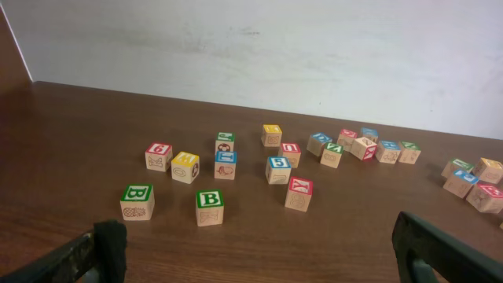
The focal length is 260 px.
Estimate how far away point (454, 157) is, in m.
0.525
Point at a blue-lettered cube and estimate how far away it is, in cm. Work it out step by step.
Position in the image: (225, 158)
Edge pixels: (224, 178), (226, 151)
Apparent span = √((226 - 224)² + (178 - 151)²) = 27 px
True span ≈ 3.9 cm
Depth = focal length × true span / apparent span = 260 × 3.9 / 27 = 37.6 cm
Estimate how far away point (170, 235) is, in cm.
28.5
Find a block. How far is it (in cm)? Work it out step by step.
Position in the image: (137, 200)
Edge pixels: (137, 184), (137, 220)
Apparent span = 220 - 184 = 36 px
True span ≈ 4.1 cm
Depth = focal length × true span / apparent span = 260 × 4.1 / 36 = 29.6 cm
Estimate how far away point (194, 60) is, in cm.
57.2
